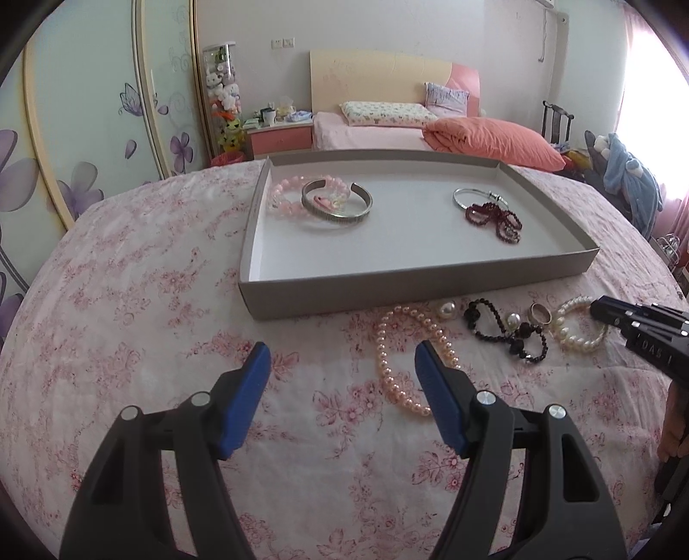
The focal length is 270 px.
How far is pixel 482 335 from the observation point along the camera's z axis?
0.495 feet

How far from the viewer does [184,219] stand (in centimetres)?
24.9

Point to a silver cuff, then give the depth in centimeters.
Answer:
(337, 203), 24.5 centimeters

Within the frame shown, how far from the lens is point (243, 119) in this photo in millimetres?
1717

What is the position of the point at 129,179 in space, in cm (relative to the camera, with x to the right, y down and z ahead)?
(-97.9, -46.4, 84.5)

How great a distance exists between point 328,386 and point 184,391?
85 mm

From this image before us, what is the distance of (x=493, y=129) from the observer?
0.978 metres

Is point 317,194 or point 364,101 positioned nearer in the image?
point 317,194

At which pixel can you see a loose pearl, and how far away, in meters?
[448,309], 0.161 meters

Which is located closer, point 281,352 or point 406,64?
point 281,352

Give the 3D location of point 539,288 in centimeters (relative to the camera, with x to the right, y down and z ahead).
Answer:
(16.8, 0.7, 18.2)

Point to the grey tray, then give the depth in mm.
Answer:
[414, 282], 154 mm

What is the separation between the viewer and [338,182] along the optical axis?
0.265 meters

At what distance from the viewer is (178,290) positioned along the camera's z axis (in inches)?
7.01

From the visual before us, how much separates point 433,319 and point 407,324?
0.019 meters

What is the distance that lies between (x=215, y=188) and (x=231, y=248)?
0.141 metres

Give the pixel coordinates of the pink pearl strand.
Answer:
(401, 362)

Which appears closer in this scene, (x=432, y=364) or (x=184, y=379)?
(x=432, y=364)

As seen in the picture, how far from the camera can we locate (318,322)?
0.162 m

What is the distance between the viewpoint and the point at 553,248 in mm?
220

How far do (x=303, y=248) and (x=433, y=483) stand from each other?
18.3 centimetres

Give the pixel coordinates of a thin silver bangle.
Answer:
(476, 198)

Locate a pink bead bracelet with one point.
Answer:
[282, 194]
